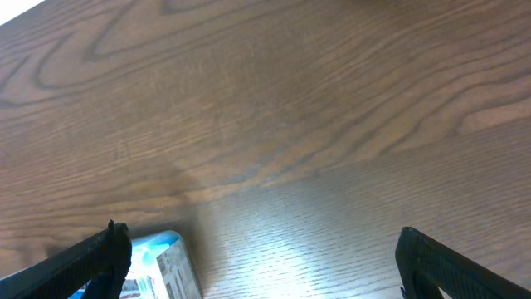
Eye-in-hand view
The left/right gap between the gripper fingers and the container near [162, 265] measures 11.8cm left.
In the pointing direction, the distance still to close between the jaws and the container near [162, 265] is 15.4cm.
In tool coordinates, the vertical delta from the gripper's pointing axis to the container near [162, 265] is 18.1cm down.
